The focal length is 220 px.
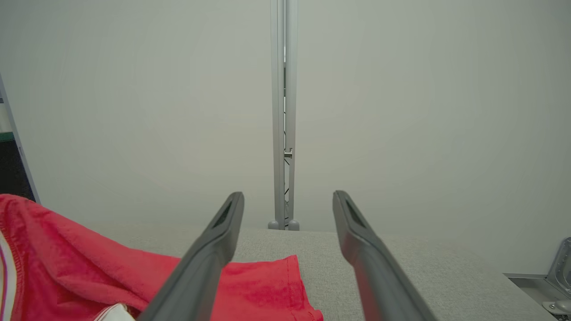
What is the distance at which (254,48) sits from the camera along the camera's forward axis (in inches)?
24.35

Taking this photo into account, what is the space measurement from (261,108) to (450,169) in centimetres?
59.3

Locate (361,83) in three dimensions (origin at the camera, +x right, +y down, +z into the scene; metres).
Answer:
(0.211, -0.271, 0.620)

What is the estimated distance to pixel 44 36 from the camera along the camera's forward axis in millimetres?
639

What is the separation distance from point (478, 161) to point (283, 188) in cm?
58.6

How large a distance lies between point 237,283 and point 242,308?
38 millimetres

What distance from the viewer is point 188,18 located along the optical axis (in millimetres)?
608

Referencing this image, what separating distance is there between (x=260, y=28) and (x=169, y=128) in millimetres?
407

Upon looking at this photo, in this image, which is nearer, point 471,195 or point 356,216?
point 356,216

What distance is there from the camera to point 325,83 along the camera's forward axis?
63.5 centimetres

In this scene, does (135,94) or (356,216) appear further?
(135,94)

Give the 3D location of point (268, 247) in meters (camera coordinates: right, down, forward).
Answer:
(-0.033, 0.127, 0.405)

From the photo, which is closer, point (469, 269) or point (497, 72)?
point (469, 269)

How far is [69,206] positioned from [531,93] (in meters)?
1.55

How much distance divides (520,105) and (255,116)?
29.11 inches

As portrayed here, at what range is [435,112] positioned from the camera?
0.61 metres

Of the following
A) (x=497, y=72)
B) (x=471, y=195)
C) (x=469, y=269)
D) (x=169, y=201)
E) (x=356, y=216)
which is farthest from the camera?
(x=169, y=201)

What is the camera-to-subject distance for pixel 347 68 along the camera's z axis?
616 millimetres

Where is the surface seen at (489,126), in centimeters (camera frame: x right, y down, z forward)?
(56.9, -14.6, 60.1)

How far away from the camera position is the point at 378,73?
60.7 cm

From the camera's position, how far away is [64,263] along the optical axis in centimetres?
24.4

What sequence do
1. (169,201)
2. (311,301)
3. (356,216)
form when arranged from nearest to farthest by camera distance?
(356,216) → (311,301) → (169,201)

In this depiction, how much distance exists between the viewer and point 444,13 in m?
0.55
